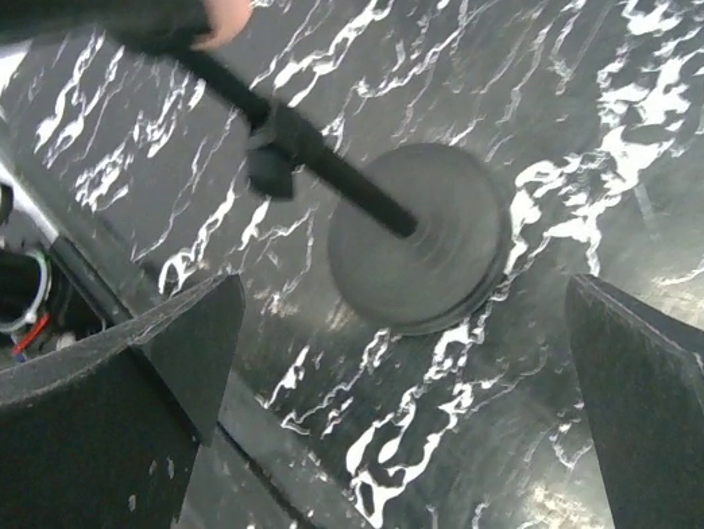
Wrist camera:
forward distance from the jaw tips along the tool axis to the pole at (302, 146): 0.089 m
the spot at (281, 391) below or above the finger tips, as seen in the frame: below
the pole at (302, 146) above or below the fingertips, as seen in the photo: above
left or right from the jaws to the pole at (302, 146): left
